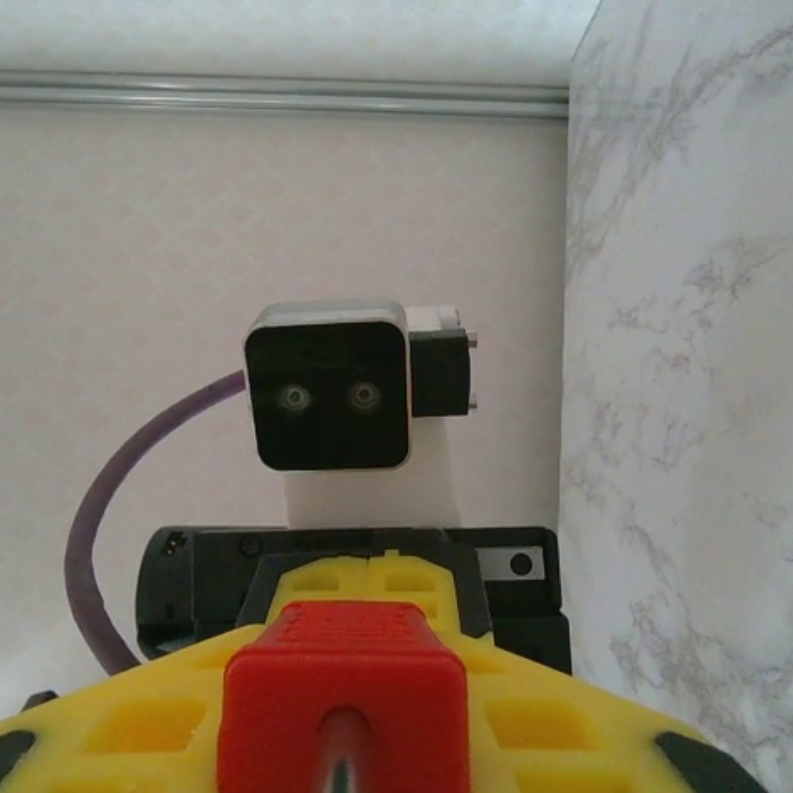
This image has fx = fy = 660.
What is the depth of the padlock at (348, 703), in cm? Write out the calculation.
Physical size ≈ 2.1 cm
Edge pixels: (224, 703), (467, 703)
Apparent size = 467 - 224 = 243 px
Depth = focal length · physical size / apparent size = 660 · 2.1 / 243 = 5.7 cm
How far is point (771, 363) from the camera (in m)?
0.324
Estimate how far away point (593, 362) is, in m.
0.599
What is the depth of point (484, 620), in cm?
12.8
